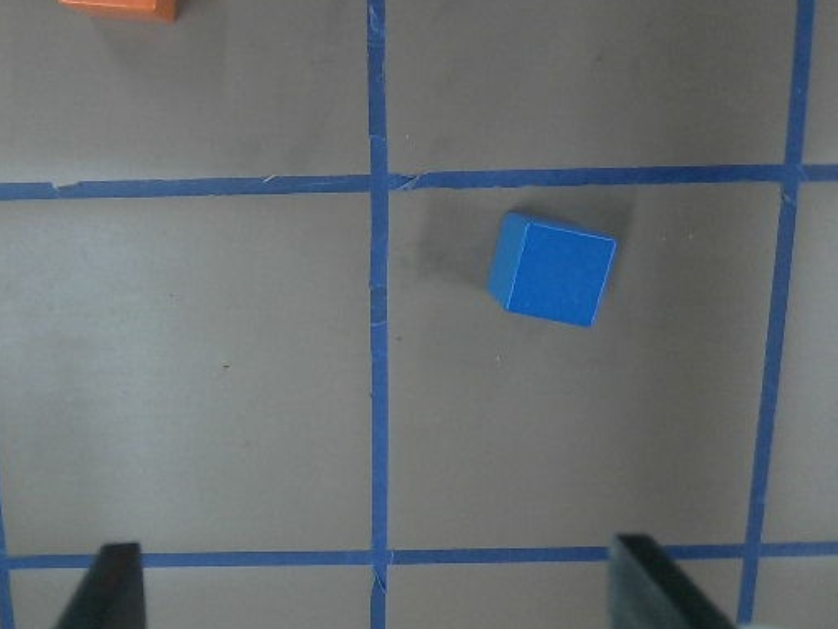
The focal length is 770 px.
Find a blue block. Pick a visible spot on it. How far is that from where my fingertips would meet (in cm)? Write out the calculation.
Where the fingertips would meet: at (370, 555), depth ~ 16.0 cm
Blue block: at (550, 267), depth ~ 40.0 cm
Forward = object depth - fingertip depth = 40.0 - 16.0 = 24.0 cm
Right of the fingertips ~ 11.1 cm
Down from the fingertips ~ -6.4 cm
Distance = sqrt(forward**2 + right**2 + down**2) = sqrt(24.0**2 + 11.1**2 + (-6.4)**2) = 27.2 cm
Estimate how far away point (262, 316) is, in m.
0.458
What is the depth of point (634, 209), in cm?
44.2
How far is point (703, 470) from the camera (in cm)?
47.4
